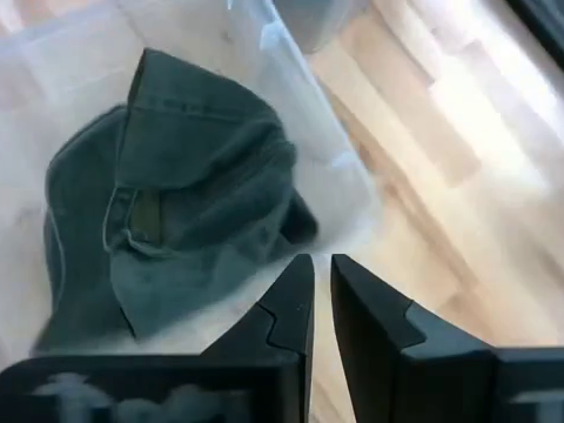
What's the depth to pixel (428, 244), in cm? Around 34.6 centimetres.
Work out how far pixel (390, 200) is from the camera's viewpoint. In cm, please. Roughly 35.1 centimetres.
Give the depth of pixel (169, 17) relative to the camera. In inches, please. Around 14.6 inches.
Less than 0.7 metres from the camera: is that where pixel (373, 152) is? Yes.
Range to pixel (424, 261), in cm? Its depth is about 34.3 centimetres.
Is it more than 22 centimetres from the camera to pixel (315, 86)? Yes.
